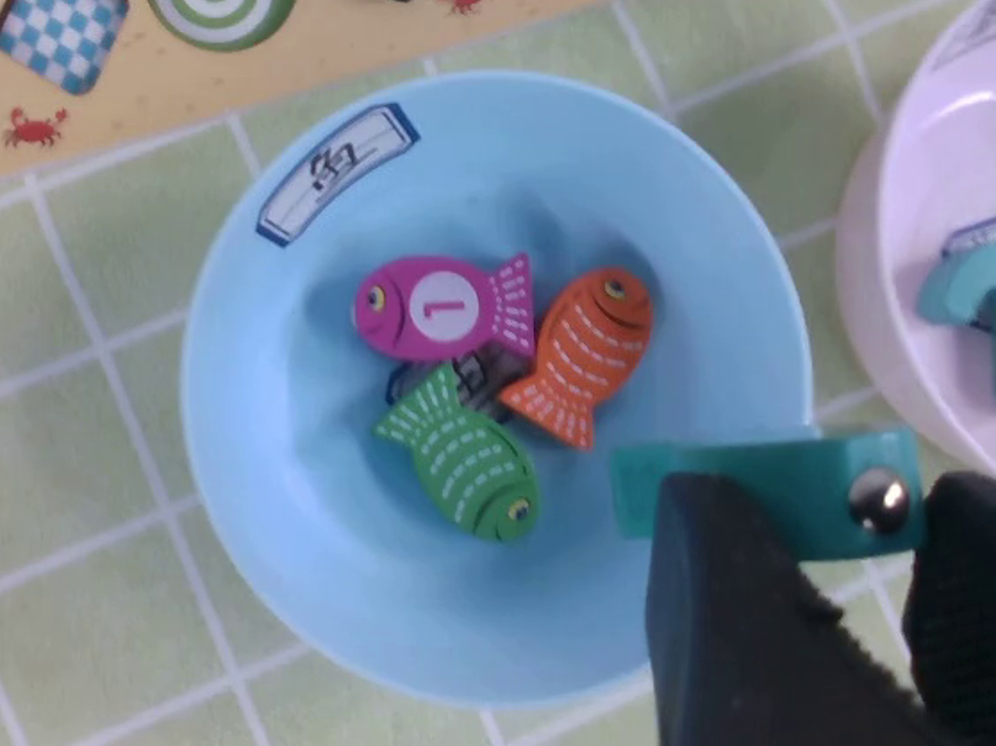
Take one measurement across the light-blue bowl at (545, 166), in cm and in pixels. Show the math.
Real size ≈ 12.2 cm
Edges: (304, 637), (655, 116)
Size in the image = √((655 - 304)² + (637 - 116)²) = 628 px
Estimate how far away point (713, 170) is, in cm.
21.7
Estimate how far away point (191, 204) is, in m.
0.256
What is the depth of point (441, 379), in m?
0.237
